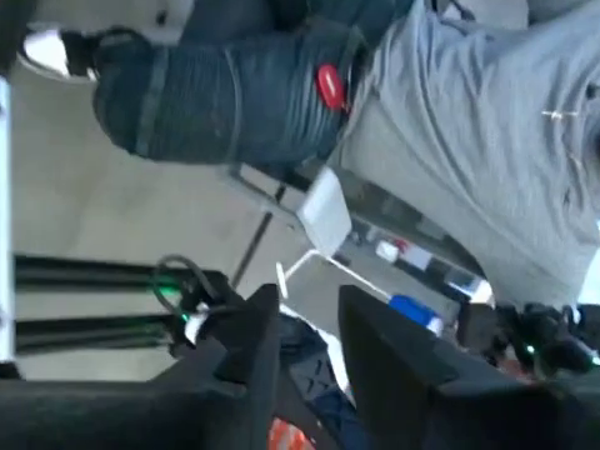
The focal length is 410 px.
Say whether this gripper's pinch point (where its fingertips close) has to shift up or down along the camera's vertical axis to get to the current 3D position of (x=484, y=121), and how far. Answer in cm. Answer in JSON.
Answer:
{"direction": "up", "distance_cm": 21.3}

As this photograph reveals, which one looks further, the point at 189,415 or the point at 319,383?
the point at 319,383

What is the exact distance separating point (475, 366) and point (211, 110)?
68.4 centimetres

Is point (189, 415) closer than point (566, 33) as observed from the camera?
Yes

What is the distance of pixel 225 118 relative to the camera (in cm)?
70.4

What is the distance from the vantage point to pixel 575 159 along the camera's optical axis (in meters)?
0.742

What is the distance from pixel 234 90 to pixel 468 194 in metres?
0.489

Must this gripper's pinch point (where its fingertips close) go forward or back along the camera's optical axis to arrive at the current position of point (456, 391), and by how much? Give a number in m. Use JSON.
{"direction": "back", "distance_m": 0.057}

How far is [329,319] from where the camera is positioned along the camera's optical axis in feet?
8.031

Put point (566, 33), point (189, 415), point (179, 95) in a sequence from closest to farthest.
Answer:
point (189, 415) < point (179, 95) < point (566, 33)

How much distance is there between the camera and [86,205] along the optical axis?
1.039m

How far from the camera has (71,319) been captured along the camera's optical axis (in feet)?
1.093

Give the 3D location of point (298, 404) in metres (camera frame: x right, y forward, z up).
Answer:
(-0.002, 0.342, -0.152)

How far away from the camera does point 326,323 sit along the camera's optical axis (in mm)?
2432

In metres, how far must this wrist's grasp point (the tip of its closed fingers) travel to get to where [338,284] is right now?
2.342

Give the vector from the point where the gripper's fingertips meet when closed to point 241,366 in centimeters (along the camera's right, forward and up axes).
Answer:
(-1.1, -4.9, -0.1)

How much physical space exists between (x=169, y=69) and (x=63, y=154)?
0.460m

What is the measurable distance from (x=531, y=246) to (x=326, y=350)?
0.591 meters

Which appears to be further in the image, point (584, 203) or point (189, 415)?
point (584, 203)

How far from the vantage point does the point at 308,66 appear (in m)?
0.784

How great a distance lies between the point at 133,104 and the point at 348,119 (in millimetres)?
455

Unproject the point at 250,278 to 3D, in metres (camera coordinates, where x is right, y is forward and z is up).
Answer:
(-0.233, 1.869, -0.247)

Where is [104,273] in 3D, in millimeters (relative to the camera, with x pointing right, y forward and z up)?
(-164, 327, -40)

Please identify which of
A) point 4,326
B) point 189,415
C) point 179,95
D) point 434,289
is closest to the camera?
point 189,415

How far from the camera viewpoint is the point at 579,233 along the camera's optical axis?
785 millimetres

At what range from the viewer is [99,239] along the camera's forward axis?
1.116 metres

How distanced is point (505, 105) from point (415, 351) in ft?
2.712
